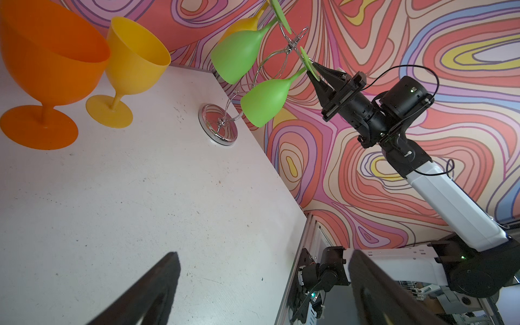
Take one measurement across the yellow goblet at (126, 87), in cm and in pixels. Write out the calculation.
Real size ≈ 18.4 cm
Edges: (114, 127), (145, 28)
Apparent size = √((145 - 114)² + (127 - 28)²) = 104 px
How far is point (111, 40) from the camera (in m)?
0.260
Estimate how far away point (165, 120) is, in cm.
46.6
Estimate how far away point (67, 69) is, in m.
0.195
